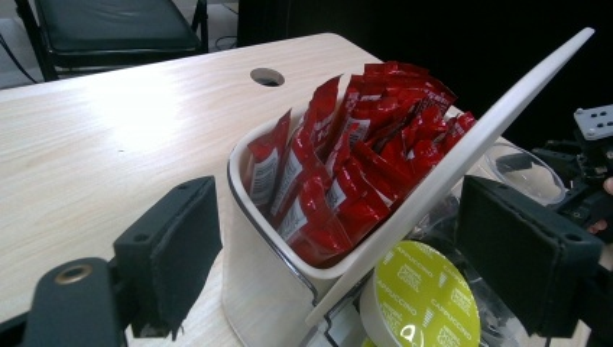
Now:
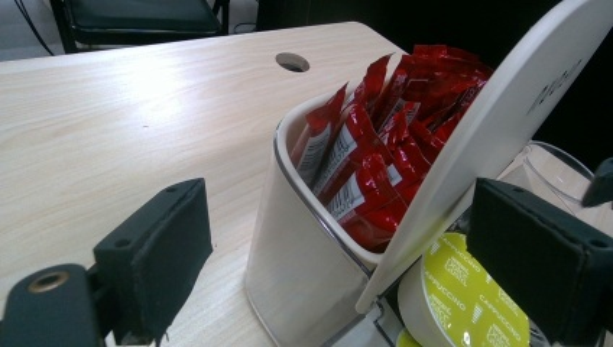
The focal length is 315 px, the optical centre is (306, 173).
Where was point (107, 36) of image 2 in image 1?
[86, 59]
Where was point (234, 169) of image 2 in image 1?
hidden
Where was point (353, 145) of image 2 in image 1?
[299, 168]
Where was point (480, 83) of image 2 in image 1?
[431, 95]
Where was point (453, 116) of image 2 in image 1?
[404, 129]
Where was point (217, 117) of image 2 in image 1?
[193, 137]
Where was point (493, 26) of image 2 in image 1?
[465, 29]
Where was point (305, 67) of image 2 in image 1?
[281, 81]
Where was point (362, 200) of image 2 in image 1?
[305, 220]
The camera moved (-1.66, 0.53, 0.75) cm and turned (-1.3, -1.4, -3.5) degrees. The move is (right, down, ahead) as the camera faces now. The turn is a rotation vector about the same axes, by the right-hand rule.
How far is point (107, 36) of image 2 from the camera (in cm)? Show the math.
Match in image 1: (86, 59)
Lens distortion: small
Corrected for the turn = (86, 59) rotated by (1.3, 1.4, 3.5) degrees = (103, 40)
Shift in x = 103 - 107 = -4 px, too small to triangulate
Depth ≈ 81.3 cm
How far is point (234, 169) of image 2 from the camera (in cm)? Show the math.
Match in image 1: hidden, so can't triangulate
Depth ≈ 28.4 cm
